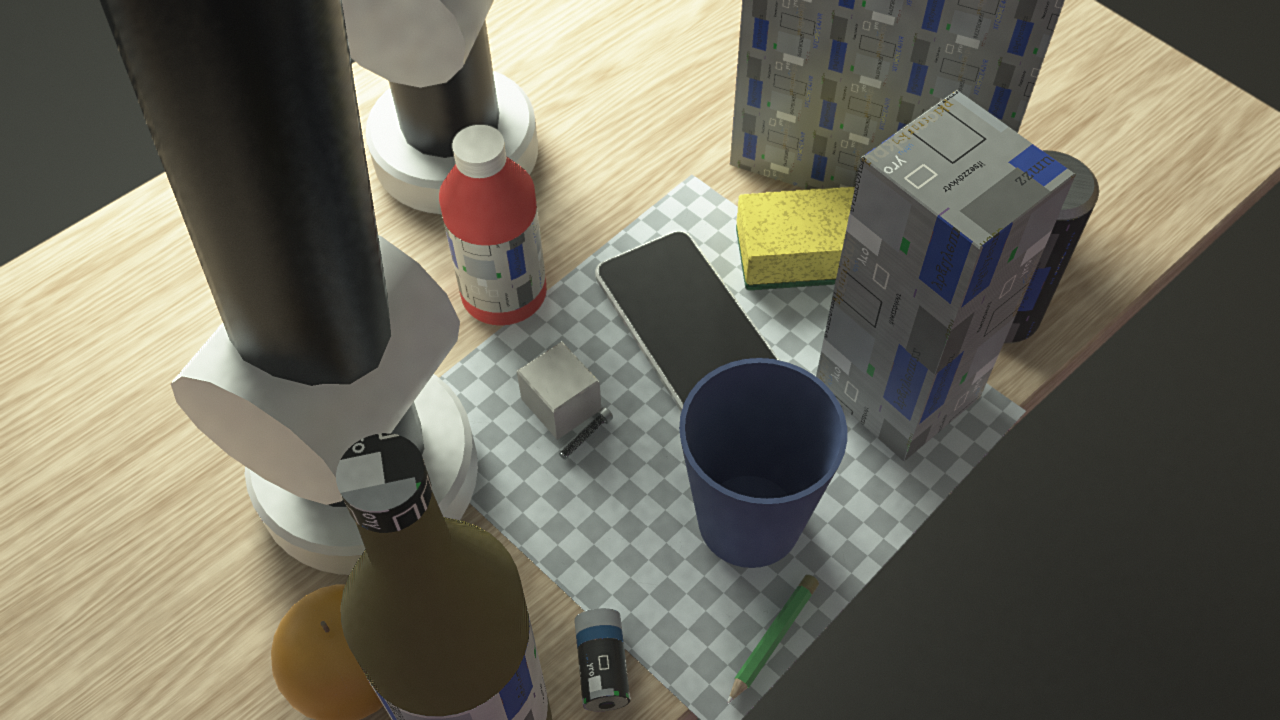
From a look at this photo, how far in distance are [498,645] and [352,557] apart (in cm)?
22.2

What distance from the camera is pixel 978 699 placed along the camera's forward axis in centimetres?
138.1

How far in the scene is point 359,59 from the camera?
768 millimetres

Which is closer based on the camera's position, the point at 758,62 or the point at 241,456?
the point at 241,456

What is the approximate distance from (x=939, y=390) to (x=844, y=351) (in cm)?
6.4

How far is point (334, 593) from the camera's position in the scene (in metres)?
0.65

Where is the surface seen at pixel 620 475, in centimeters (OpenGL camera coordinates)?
(-1.2, -7.1, -75.3)

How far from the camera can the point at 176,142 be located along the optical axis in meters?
0.44

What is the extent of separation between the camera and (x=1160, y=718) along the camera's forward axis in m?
1.37

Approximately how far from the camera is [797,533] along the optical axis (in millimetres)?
689

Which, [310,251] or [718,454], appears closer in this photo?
[310,251]

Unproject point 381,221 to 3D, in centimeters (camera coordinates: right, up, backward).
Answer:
(-18.3, 9.8, -86.6)

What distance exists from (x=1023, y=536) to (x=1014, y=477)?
0.265 ft

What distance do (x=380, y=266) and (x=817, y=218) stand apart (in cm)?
34.9

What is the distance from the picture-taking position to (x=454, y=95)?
80.6 cm

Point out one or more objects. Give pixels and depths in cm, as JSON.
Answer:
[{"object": "phone", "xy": [679, 311], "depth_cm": 81.0}, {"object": "bolt", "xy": [587, 432], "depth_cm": 76.2}]

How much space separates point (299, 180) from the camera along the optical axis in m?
0.46

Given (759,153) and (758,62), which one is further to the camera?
(759,153)
